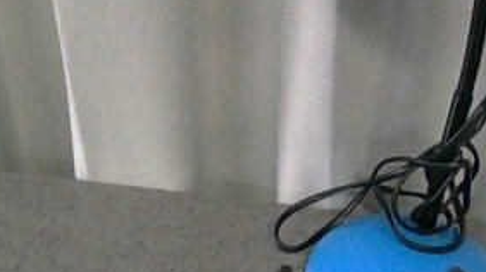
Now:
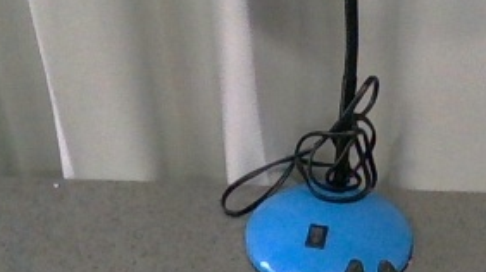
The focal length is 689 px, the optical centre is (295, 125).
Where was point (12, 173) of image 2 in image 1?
[12, 167]
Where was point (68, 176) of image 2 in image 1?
[81, 177]
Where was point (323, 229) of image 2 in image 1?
out of view
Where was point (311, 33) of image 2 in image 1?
[408, 28]
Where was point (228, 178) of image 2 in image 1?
[280, 195]
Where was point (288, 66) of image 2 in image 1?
[374, 67]
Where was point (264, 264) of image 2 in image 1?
out of view
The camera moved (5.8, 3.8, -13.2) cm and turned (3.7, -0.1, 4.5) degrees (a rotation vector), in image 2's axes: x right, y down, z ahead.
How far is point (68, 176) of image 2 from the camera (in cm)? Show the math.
Match in image 1: (81, 177)
Lens distortion: small
With the camera's turn undone = (81, 177) rotated by (-3.7, 0.1, -4.5) degrees = (87, 239)
Disparity in y = 239 - 176 = 63 px
Pixels from centre = 239 - 125 = 114 px
Depth = (focal length * move down - pixels from centre * move ahead) / disparity = (689 * 3.8 - 114 * (-13.2)) / 63 = (2618.2 - (-1504.8)) / 63 = 4123 / 63 = 65.4 cm
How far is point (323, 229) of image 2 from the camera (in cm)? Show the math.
Match in image 1: out of view, so can't triangulate
Depth by eye ~ 54.2 cm
